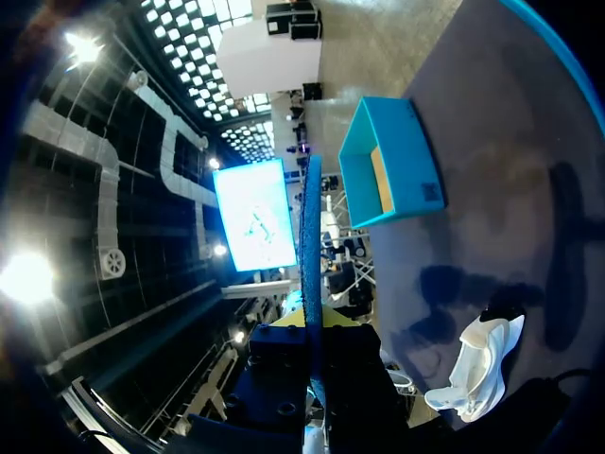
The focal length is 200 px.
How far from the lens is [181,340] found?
4.014m

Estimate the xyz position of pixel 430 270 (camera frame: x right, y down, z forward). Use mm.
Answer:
(316, 106, 477)

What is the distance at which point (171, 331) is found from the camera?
377.0cm

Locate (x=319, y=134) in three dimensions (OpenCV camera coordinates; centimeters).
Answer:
(11.9, -274.5, 513.2)

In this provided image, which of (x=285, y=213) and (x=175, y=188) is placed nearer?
(x=285, y=213)

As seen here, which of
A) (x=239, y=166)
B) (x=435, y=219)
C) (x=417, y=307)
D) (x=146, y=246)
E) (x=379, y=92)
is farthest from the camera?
(x=146, y=246)

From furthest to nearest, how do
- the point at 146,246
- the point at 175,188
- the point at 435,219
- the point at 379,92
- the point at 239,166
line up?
the point at 175,188 > the point at 146,246 > the point at 379,92 > the point at 239,166 > the point at 435,219

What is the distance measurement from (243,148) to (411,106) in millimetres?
7882

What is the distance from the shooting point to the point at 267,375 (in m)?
0.070

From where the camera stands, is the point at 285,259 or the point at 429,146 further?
the point at 285,259

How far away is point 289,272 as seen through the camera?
6.582 metres

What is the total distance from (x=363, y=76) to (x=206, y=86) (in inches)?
206.14

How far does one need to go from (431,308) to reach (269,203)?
1.507 metres

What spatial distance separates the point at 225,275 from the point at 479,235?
7.660 metres

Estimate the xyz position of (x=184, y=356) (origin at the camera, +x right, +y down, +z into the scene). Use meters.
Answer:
(-3.685, 3.476, 3.895)

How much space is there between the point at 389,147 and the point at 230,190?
154.1cm

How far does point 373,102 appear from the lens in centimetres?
38.8

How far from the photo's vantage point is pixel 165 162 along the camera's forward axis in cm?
407.8

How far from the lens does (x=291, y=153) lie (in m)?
6.963

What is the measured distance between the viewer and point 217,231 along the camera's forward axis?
21.732 feet

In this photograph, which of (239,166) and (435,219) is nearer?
(435,219)

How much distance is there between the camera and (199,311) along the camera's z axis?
5.087 meters

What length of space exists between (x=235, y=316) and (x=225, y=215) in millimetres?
6465
